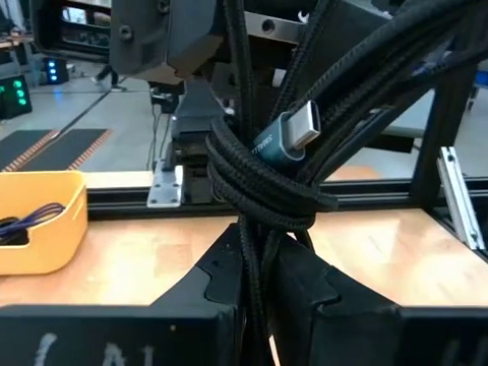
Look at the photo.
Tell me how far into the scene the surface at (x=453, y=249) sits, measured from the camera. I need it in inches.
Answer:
Maybe 18.1 inches.
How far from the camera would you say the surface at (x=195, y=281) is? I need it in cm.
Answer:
That's 6.6 centimeters.
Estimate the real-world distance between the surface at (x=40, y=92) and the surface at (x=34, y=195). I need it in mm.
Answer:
Best guess: 5621 millimeters.
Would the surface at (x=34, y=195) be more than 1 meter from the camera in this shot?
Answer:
no
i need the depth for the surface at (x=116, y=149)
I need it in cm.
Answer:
Estimated at 304.6 centimeters.
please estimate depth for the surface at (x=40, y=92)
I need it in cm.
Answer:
The depth is 500.2 centimeters.
